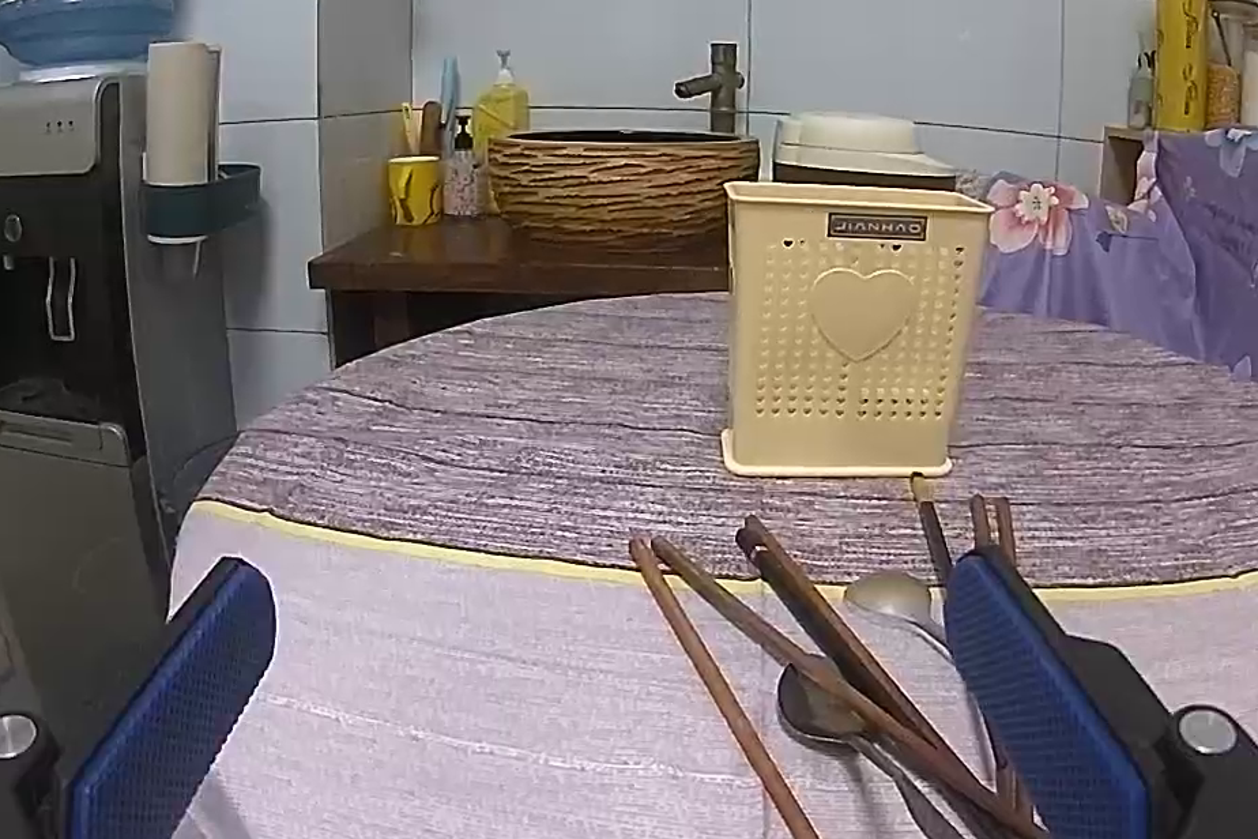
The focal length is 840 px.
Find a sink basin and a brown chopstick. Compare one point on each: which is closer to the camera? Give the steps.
Sink basin: pixel (641, 190), depth: about 101.1 cm
Brown chopstick: pixel (929, 755), depth: about 23.3 cm
Comparison: 23.3 < 101.1
Answer: brown chopstick
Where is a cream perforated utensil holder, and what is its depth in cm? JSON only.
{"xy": [852, 288], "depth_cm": 41.7}
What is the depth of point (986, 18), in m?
1.310
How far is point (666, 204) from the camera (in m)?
1.028
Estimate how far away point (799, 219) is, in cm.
40.9
